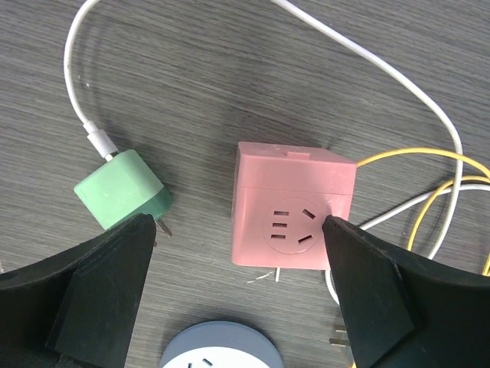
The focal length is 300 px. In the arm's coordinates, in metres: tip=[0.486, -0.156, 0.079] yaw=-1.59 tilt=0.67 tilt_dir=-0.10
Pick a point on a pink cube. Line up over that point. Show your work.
Pink cube: at (288, 185)
Where the gripper would land: (238, 222)
Gap right in the image ≈ 0.023 m
Gap up in the image ≈ 0.018 m
Image right, in the arm's axes = (cos(yaw), sin(yaw)) = (cos(-1.59), sin(-1.59)) = (-0.019, -1.000)
Image up, in the arm's axes = (-sin(yaw), cos(yaw)) = (1.000, -0.019)
Move = gap right × image right + gap up × image up = 0.023 × (-0.019, -1.000) + 0.018 × (1.000, -0.019) = (0.018, -0.023) m
New position = tip + move = (0.486, -0.156) + (0.018, -0.023) = (0.504, -0.179) m
Length of the move = √(0.018² + (-0.023)²) = 0.029 m
Lined up before moving (within 0.02 m)? 0.029 ≥ 0.02, so no
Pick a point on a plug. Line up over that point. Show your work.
Plug: at (123, 188)
Where the gripper would land: (238, 222)
Gap right in the image ≈ -0.066 m
Gap up in the image ≈ 0.011 m
Image right, in the arm's axes = (cos(yaw), sin(yaw)) = (cos(-1.59), sin(-1.59)) = (-0.019, -1.000)
Image up, in the arm's axes = (-sin(yaw), cos(yaw)) = (1.000, -0.019)
Move = gap right × image right + gap up × image up = -0.066 × (-0.019, -1.000) + 0.011 × (1.000, -0.019) = (0.012, 0.066) m
New position = tip + move = (0.486, -0.156) + (0.012, 0.066) = (0.498, -0.090) m
Length of the move = √(0.012² + 0.066²) = 0.067 m
Lined up before moving (within 0.02 m)? 0.067 ≥ 0.02, so no
